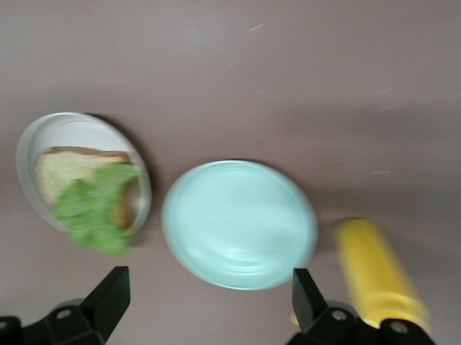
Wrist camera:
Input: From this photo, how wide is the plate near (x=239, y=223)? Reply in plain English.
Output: Probably around 0.213 metres.
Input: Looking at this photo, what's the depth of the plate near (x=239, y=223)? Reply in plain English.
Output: I'd estimate 0.394 metres.
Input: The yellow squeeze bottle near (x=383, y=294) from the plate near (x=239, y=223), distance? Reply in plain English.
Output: Somewhere around 0.199 metres.
